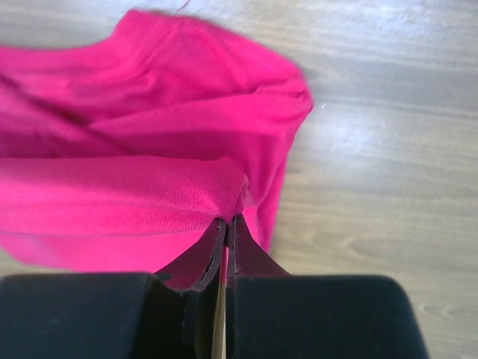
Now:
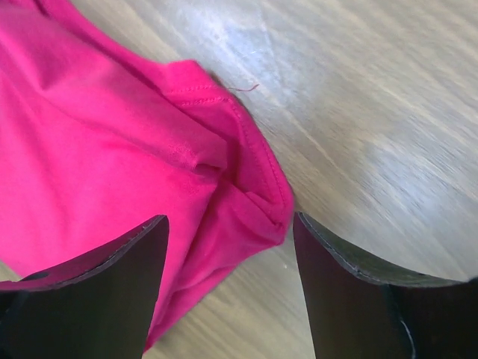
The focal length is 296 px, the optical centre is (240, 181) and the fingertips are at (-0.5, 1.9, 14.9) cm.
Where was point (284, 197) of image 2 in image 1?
[289, 69]
